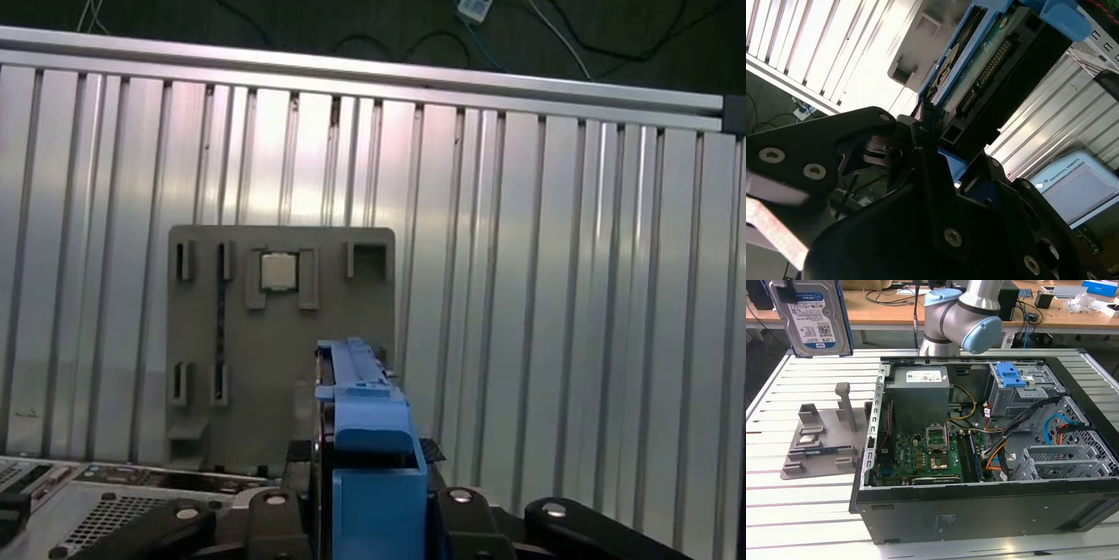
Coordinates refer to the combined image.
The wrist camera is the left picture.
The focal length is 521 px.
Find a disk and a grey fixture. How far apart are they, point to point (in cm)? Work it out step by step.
Disk: pixel (363, 428), depth ~ 11.8 cm
Grey fixture: pixel (281, 333), depth ~ 47.1 cm
Gap in the image plane ~ 5.4 cm
Depth gap = 47.1 - 11.8 = 35.3 cm
Straight-line distance = sqrt(gap in the image plane**2 + depth gap**2) = sqrt(5.4**2 + 35.3**2) = 35.7 cm
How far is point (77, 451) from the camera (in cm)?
46.7
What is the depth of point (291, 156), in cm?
48.7
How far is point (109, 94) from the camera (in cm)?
48.1
